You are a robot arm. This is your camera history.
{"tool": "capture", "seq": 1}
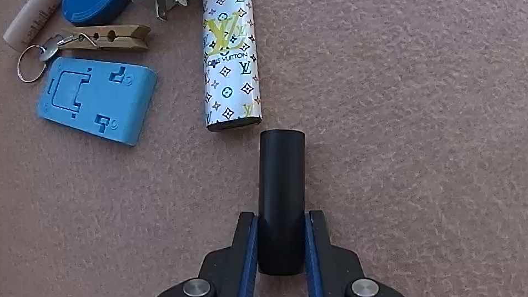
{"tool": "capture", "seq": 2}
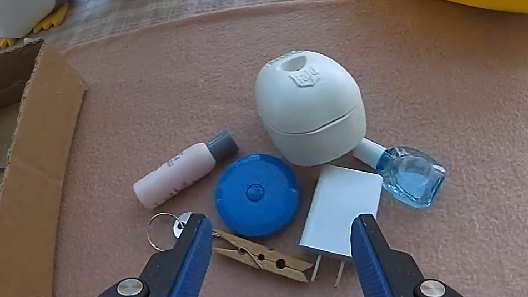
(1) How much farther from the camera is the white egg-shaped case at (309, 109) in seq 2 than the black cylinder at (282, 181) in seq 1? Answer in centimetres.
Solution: 4.3 centimetres
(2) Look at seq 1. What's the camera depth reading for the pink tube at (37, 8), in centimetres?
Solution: 16.7 centimetres
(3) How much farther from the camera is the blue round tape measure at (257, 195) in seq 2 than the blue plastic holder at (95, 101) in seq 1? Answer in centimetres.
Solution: 4.1 centimetres
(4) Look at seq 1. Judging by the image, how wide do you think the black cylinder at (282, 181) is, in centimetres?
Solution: 1.7 centimetres
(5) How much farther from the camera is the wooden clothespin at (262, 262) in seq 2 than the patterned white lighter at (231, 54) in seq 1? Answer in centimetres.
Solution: 3.9 centimetres
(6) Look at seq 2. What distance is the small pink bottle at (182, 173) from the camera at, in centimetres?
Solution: 20.2 centimetres
